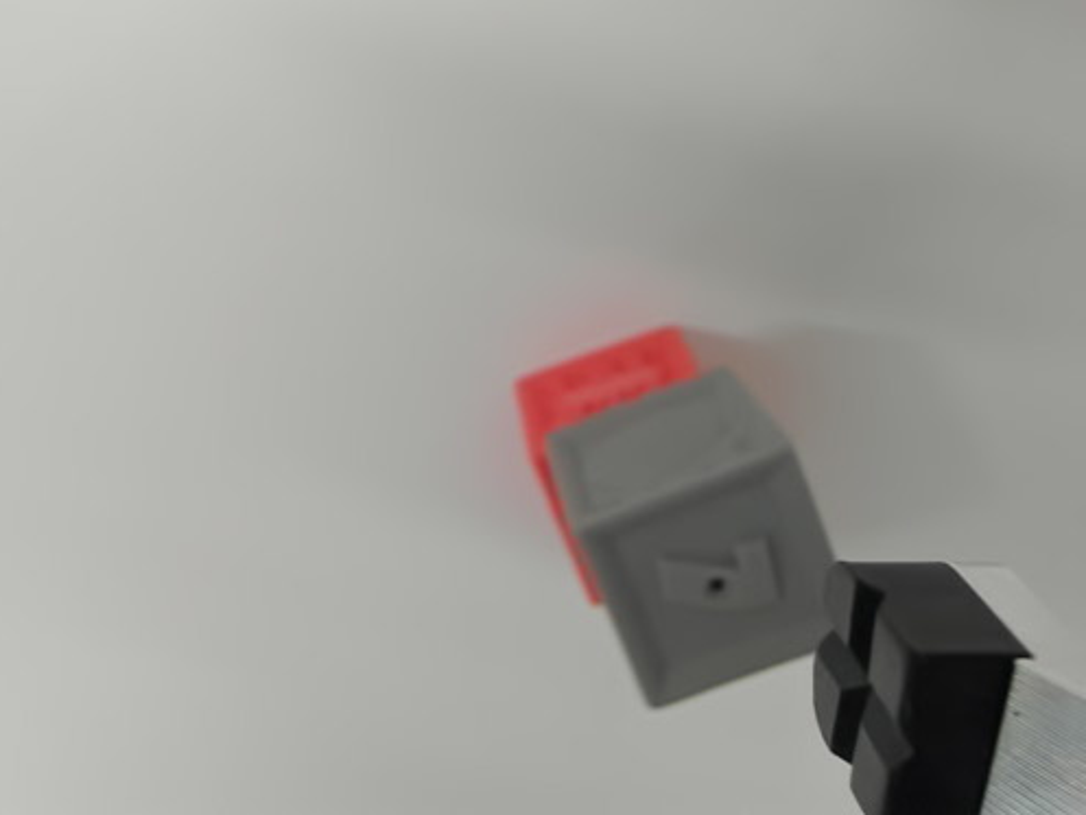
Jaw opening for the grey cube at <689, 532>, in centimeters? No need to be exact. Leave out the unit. 5
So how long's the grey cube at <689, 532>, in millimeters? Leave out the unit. 74
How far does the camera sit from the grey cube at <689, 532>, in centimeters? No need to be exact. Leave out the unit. 26
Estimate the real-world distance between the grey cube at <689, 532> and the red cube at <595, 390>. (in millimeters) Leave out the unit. 81
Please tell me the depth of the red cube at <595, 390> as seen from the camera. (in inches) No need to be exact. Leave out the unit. 13
